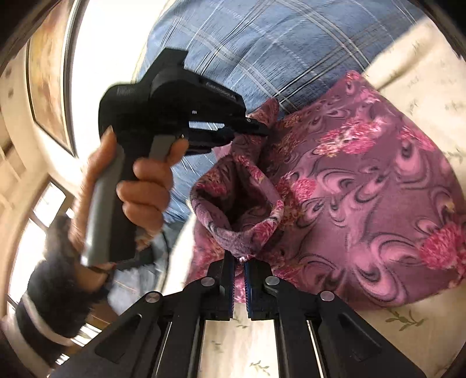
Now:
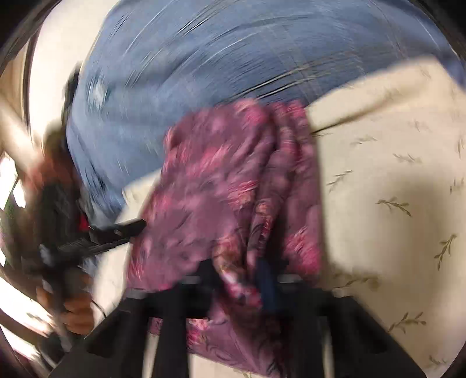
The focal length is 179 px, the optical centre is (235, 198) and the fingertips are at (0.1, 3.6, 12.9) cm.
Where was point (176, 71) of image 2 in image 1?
[239, 64]
